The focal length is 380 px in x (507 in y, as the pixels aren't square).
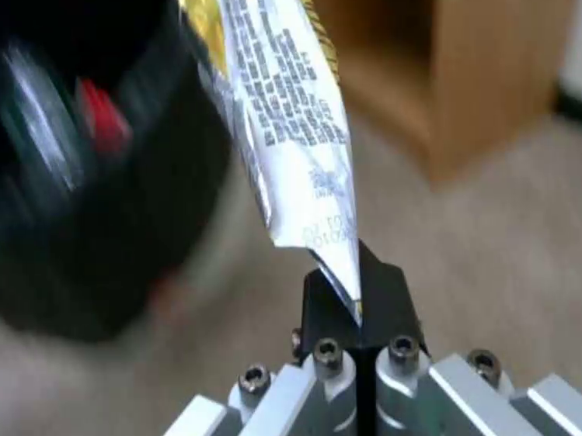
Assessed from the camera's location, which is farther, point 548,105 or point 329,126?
point 548,105

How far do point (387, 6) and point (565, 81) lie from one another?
38.7cm

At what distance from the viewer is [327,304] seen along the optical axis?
11.0cm

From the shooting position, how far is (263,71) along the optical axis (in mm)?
118

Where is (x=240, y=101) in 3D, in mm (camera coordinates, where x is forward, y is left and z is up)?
(116, 15, 26)

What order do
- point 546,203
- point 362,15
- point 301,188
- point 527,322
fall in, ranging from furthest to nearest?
point 362,15, point 546,203, point 527,322, point 301,188

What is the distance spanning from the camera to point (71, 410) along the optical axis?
52.4 cm

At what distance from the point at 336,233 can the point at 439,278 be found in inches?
19.58

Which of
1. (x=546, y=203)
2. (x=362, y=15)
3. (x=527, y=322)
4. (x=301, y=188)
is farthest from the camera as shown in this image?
(x=362, y=15)

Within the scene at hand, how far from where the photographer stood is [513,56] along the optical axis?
54.8 centimetres

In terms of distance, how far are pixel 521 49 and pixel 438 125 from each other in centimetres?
15.8

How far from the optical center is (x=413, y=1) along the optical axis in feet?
2.850

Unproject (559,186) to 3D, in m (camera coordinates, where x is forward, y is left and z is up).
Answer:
(0.625, -0.461, 0.041)

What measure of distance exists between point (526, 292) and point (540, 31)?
11.74 inches

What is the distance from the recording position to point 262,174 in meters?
0.112

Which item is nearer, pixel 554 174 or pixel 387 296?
pixel 387 296

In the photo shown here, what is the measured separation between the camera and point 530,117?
23.99 inches

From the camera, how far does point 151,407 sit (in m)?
0.505

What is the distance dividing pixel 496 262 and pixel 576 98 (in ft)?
1.013

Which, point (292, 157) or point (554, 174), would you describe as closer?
point (292, 157)

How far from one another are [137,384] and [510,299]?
51.4 centimetres

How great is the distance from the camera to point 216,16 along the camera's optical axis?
122 mm

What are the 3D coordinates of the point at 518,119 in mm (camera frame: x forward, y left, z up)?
(598, -371, 122)
